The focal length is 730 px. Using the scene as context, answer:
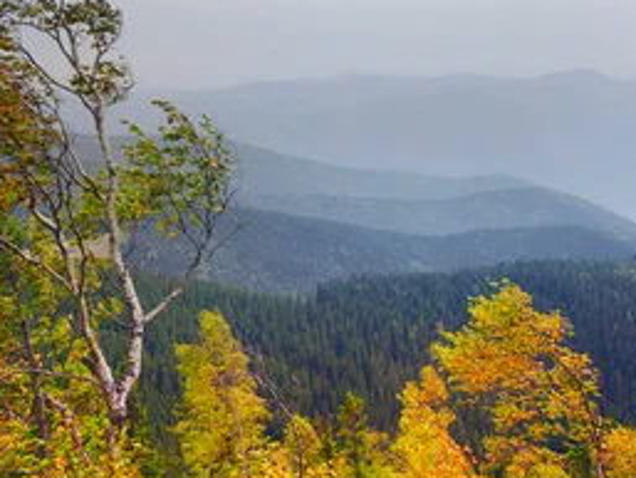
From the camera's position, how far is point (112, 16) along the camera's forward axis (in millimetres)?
15852

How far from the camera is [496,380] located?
79.4 ft

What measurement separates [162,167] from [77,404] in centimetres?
740

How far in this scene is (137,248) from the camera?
56.4ft

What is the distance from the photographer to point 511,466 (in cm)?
2984

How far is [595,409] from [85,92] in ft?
61.8

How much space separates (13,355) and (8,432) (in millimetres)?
4044

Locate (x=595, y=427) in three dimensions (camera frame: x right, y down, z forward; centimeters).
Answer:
(891, 610, 2404)

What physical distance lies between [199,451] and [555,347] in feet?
85.2

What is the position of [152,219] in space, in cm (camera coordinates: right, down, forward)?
(-401, -46, 1749)

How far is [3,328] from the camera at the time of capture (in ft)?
59.8

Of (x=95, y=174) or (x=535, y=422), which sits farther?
(x=535, y=422)

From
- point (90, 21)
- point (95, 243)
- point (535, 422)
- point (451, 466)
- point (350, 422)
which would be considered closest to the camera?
point (90, 21)

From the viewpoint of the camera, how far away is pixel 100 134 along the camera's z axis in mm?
15767

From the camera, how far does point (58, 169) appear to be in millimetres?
15019

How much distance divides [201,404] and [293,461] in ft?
83.9

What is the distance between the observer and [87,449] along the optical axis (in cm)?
1591

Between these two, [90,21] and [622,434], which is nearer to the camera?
[90,21]

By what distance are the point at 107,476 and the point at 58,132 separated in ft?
23.2

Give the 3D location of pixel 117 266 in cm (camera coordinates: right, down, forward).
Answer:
(-452, 62, 1628)

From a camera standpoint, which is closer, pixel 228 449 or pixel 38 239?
pixel 38 239

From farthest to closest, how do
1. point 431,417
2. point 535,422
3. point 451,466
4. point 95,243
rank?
point 431,417 → point 451,466 → point 535,422 → point 95,243

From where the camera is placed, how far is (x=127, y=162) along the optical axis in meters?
17.3
